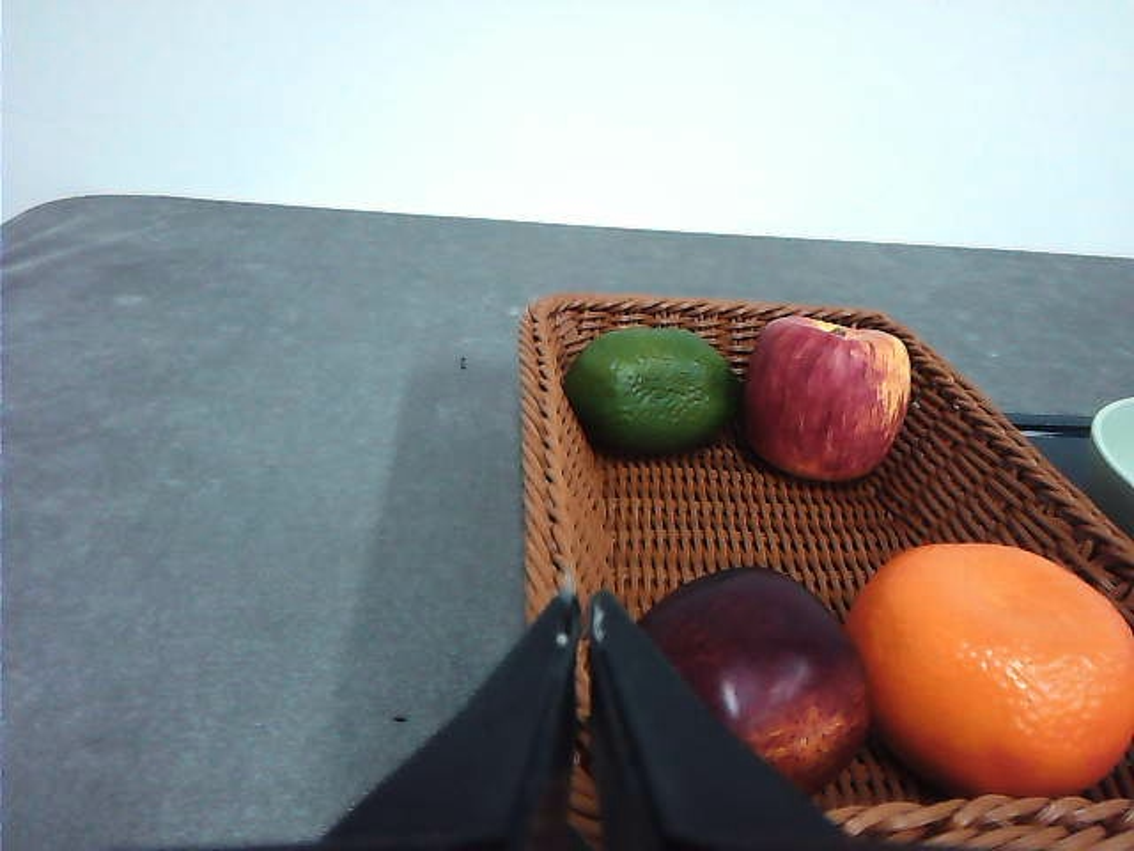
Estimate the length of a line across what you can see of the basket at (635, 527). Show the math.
Actual size: about 19.9 cm
Edge pixels: (524, 455), (1045, 459)
Size in pixels = sqrt((1045 - 524)^2 + (459 - 455)^2) = 521 px
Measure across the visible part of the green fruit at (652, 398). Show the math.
Actual size: about 5.7 cm
Edge pixels: (652, 328), (652, 452)
Size in pixels = 452 - 328 = 124 px
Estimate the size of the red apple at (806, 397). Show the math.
Actual size: about 6.8 cm
Edge pixels: (746, 386), (905, 415)
Size in pixels = sqrt((905 - 746)^2 + (415 - 386)^2) = 162 px
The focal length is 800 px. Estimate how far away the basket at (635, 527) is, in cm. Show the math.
Distance from the camera = focal length * actual size / size in pixels = 800 * 19.9 / 521 = 30.6 cm
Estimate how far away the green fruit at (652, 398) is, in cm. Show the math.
Distance from the camera = focal length * actual size / size in pixels = 800 * 5.7 / 124 = 36.8 cm
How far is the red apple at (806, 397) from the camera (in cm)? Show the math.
Distance from the camera = focal length * actual size / size in pixels = 800 * 6.8 / 162 = 33.6 cm
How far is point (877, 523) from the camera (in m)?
0.352
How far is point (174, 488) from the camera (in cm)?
34.9
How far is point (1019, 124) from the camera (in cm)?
71.7
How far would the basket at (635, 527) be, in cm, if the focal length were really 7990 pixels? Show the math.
Distance from the camera = focal length * actual size / size in pixels = 7990 * 19.9 / 521 = 305.2 cm
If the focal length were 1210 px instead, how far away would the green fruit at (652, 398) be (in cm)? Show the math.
Distance from the camera = focal length * actual size / size in pixels = 1210 * 5.7 / 124 = 55.6 cm
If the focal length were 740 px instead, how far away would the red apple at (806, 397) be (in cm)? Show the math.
Distance from the camera = focal length * actual size / size in pixels = 740 * 6.8 / 162 = 31.1 cm
